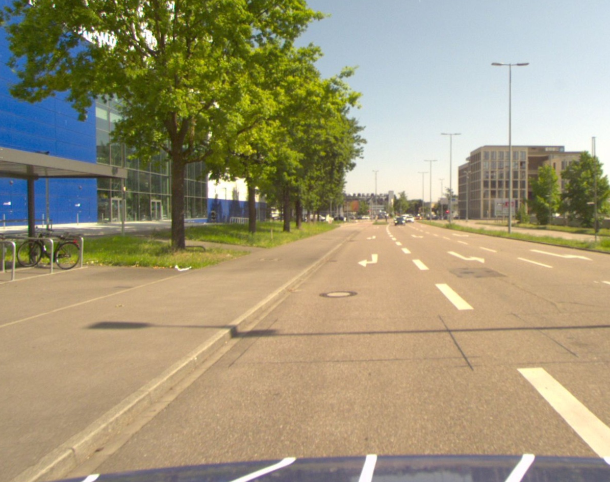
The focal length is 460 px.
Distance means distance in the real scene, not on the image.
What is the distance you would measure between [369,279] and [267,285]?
291cm

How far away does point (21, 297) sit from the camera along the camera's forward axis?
9867 millimetres

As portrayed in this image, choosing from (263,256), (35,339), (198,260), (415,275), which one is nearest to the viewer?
(35,339)

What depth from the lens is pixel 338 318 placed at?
7.88m

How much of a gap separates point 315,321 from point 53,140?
116 ft

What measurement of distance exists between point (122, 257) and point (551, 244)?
18.5 metres

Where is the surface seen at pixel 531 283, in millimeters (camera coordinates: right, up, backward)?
(5469, -1012, -10406)

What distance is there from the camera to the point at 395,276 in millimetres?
12739

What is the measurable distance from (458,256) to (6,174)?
1409 cm

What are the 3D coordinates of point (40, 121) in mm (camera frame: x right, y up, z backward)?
(-17958, 8416, -35312)

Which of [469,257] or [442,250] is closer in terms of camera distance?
[469,257]

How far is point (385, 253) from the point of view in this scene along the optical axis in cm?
2087

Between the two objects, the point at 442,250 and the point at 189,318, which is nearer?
the point at 189,318

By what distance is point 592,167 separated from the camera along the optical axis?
2218 inches

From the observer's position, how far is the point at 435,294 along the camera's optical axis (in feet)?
31.4

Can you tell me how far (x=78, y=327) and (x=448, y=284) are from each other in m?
7.52

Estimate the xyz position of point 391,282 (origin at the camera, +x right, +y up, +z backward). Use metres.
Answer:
(2.32, -1.05, -11.72)

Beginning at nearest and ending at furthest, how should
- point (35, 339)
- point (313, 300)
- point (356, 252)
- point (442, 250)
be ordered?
1. point (35, 339)
2. point (313, 300)
3. point (442, 250)
4. point (356, 252)

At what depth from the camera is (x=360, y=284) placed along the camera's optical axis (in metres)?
11.7

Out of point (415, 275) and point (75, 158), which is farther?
point (75, 158)

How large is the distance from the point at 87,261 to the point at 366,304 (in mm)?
9623

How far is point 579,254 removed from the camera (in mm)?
16361

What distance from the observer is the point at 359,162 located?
154 feet
